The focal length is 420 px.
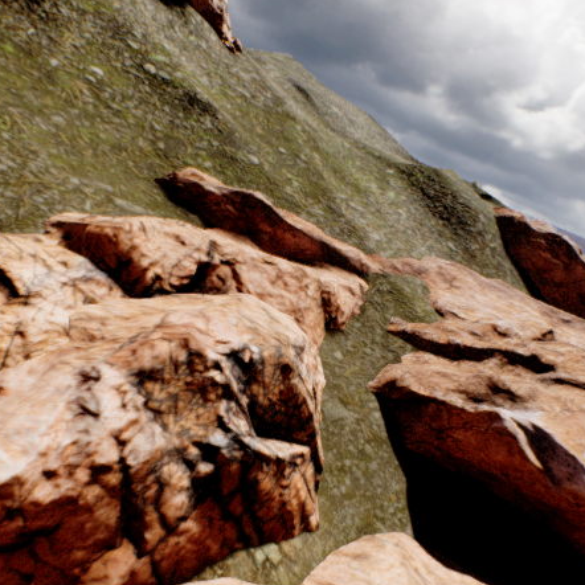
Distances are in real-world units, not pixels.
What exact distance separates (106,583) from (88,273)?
14357 millimetres

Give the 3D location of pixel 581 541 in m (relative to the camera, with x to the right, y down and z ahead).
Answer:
(16.87, 14.54, 22.64)

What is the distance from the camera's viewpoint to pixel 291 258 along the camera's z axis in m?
33.7

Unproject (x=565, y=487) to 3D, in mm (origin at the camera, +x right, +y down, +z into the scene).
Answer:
(14520, 10375, 20995)

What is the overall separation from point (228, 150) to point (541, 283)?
157ft

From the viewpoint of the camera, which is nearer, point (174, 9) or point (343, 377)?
point (343, 377)

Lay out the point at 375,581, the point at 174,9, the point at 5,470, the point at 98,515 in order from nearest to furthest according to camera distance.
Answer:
1. the point at 5,470
2. the point at 98,515
3. the point at 375,581
4. the point at 174,9

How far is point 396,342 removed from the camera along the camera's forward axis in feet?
106

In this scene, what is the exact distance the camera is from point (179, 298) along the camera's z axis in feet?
73.6

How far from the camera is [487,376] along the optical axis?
25788mm

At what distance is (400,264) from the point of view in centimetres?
4130

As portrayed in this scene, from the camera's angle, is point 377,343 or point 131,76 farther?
point 131,76

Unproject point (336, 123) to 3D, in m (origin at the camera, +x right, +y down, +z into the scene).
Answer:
(7.91, -29.05, 78.47)

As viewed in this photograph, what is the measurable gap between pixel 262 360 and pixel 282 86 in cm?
7284

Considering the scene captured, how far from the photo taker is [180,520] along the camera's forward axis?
12980 millimetres

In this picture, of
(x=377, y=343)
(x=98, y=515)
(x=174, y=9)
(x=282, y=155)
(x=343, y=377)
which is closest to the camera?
(x=98, y=515)

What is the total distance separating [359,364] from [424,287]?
1494cm

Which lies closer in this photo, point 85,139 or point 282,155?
point 85,139

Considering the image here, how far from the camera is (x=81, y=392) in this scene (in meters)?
13.9

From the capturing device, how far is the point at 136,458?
12.8 meters

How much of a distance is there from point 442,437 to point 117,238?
21.0 m

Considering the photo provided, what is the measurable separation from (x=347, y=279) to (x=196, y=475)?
23098 mm

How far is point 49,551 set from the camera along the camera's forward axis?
1126cm
